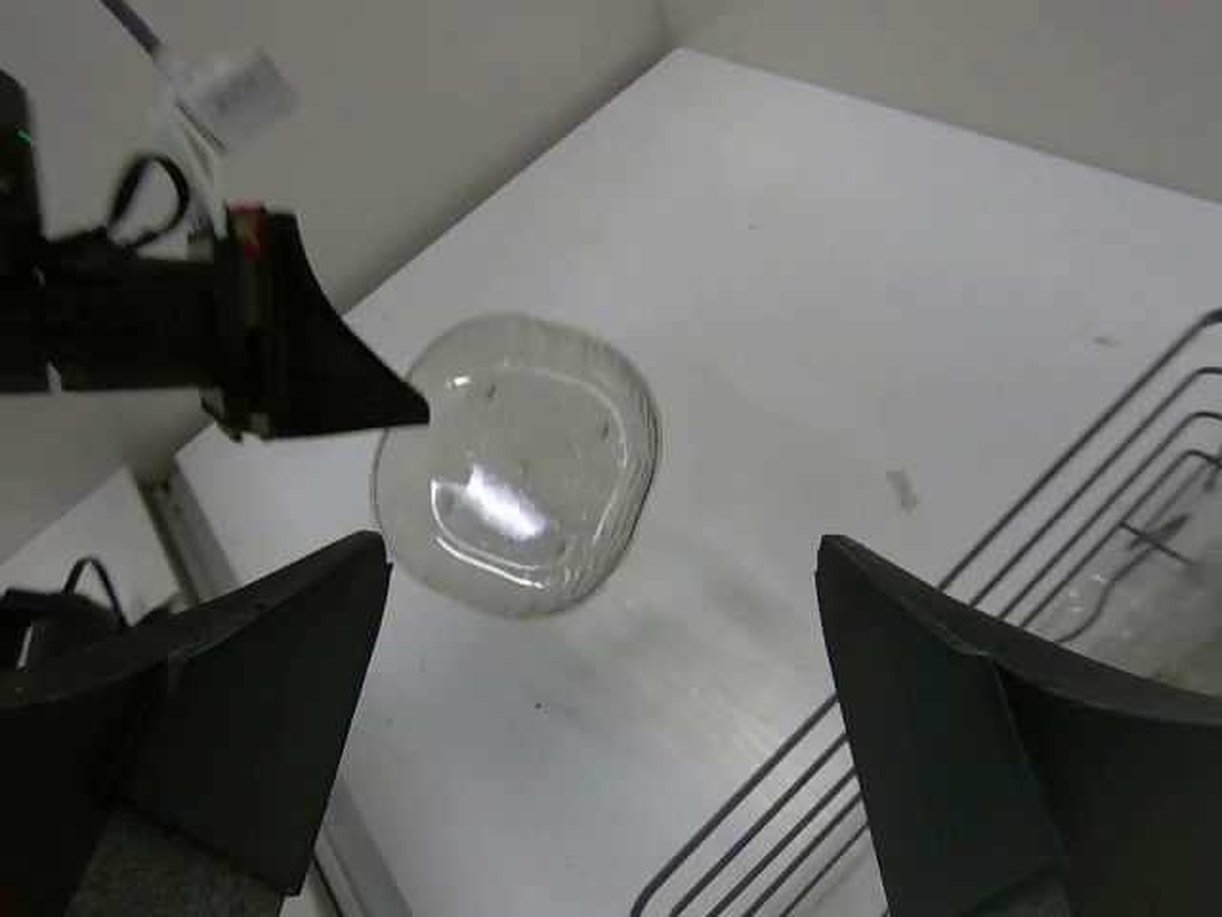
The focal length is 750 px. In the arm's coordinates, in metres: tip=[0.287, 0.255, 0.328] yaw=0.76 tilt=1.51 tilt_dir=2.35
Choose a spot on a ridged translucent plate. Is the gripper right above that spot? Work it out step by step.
Ridged translucent plate: at (506, 501)
Spot straight below the gripper: (800, 829)
Error right in the picture ≈ -0.104 m
Error up in the picture ≈ 0.122 m
Picture right, in the arm's axes = (cos(yaw), sin(yaw)) = (cos(0.76), sin(0.76)) = (0.725, 0.689)
Picture up, in the arm's axes = (-sin(yaw), cos(yaw)) = (-0.689, 0.725)
Move = error right * picture right + error up * picture up = -0.104 * (0.725, 0.689) + 0.122 * (-0.689, 0.725) = (-0.159, 0.017) m
Target = tip + move = (0.287, 0.255) + (-0.159, 0.017) = (0.128, 0.272) m
Length of the move = sqrt((-0.159)^2 + 0.017^2) = 0.160 m
Lined up (within 0.02 m)? 0.160 >= 0.02, so no
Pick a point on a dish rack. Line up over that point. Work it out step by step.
Dish rack: at (1114, 507)
Spot straight below the gripper: (800, 829)
Error right in the picture ≈ 0.198 m
Error up in the picture ≈ 0.157 m
Picture right, in the arm's axes = (cos(yaw), sin(yaw)) = (cos(0.76), sin(0.76)) = (0.725, 0.689)
Picture up, in the arm's axes = (-sin(yaw), cos(yaw)) = (-0.689, 0.725)
Move = error right * picture right + error up * picture up = 0.198 * (0.725, 0.689) + 0.157 * (-0.689, 0.725) = (0.035, 0.250) m
Target = tip + move = (0.287, 0.255) + (0.035, 0.250) = (0.322, 0.505) m
Length of the move = sqrt(0.035^2 + 0.250^2) = 0.252 m
Lined up already (within 0.02 m)? 0.252 >= 0.02, so no
